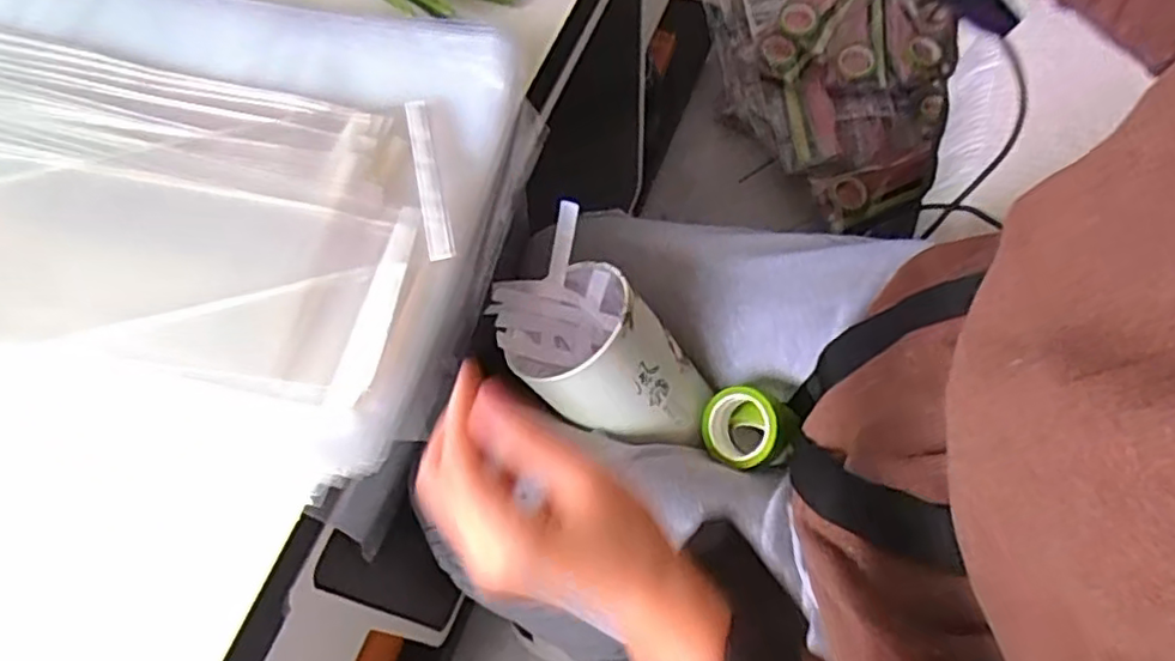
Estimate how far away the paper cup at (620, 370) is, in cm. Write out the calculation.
Opposite edges: (496, 286), (696, 444)
Actual span ≈ 18.8 cm
Apparent span = sqrt((696 - 496)^2 + (444 - 286)^2) = 255 px
Focal length ≈ 750 px
Depth = focal length * actual span / apparent span = 750 * 18.8 / 255 = 55.3 cm
